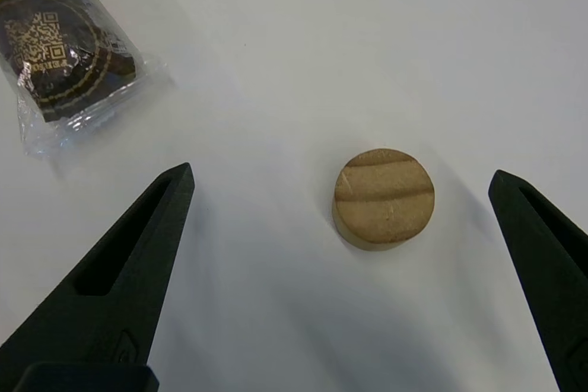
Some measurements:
Is the breadth of the short tan wooden cylinder smaller than 4.3 cm? (Y/N) -> Y
